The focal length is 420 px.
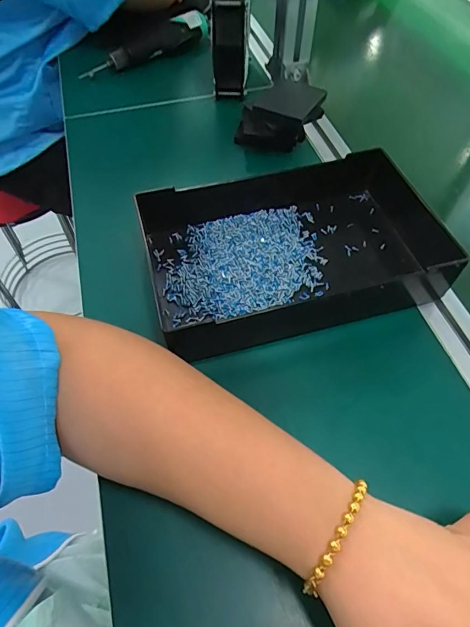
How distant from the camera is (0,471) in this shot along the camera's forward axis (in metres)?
0.231

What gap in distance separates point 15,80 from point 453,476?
80.9 centimetres

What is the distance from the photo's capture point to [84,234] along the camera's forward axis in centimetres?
121.9

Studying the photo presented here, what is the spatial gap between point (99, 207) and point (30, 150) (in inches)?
13.14

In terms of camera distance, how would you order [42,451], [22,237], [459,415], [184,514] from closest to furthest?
[42,451], [184,514], [459,415], [22,237]

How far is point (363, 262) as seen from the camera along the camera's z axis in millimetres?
403

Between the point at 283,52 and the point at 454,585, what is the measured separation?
1.994 feet

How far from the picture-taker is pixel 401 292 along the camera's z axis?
36.4 centimetres

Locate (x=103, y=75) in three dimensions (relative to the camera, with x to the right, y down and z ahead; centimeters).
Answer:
(-20.4, -36.8, 64.7)

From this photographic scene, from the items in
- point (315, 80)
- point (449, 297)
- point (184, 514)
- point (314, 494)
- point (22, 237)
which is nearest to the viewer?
point (314, 494)

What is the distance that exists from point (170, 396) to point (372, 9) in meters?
1.505

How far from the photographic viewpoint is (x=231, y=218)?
0.437 meters

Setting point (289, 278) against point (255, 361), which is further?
point (289, 278)

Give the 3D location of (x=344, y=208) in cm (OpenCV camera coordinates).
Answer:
(11.9, -11.3, 45.4)

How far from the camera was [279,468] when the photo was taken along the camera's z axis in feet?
0.746

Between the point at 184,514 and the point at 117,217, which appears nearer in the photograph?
the point at 184,514

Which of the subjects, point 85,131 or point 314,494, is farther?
point 85,131

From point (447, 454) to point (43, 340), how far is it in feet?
0.965

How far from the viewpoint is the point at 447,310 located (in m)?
0.382

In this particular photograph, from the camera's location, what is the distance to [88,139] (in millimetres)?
706

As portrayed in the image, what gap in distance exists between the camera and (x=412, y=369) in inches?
13.84

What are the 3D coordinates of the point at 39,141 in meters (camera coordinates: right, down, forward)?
(-0.339, -0.298, 0.724)

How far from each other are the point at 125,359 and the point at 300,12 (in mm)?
508
